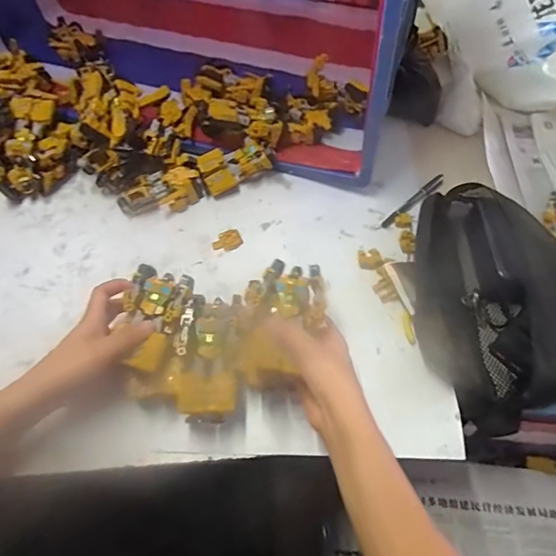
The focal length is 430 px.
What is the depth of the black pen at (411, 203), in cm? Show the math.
Opposite edges: (380, 227), (444, 177)
Physical span across the line of sight ≈ 11.5 cm
Apparent span = √((444 - 380)² + (227 - 177)²) = 81 px
Distance from the camera = focal length × physical span / apparent span = 430 × 11.5 / 81 = 61.0 cm
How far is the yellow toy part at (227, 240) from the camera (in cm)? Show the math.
Opposite edges: (211, 247), (241, 236)
Physical span across the line of sight ≈ 4.1 cm
Apparent span = √((241 - 211)² + (247 - 236)²) = 32 px
Distance from the camera = focal length × physical span / apparent span = 430 × 4.1 / 32 = 55.1 cm
